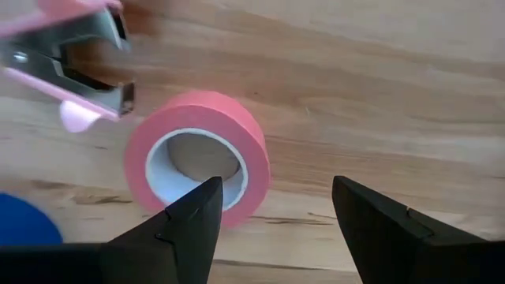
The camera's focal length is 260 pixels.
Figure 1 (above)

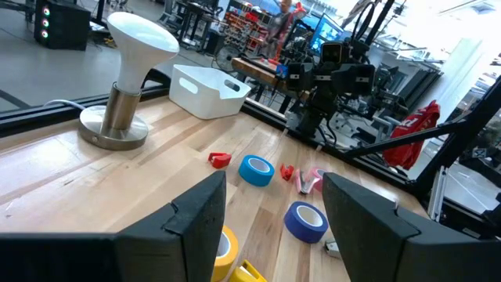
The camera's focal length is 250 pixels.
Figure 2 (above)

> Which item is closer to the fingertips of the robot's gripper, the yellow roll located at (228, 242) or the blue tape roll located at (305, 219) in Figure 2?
The yellow roll.
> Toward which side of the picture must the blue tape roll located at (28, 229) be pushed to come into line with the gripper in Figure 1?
Right.
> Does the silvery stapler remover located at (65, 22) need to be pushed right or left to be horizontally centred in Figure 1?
Right.
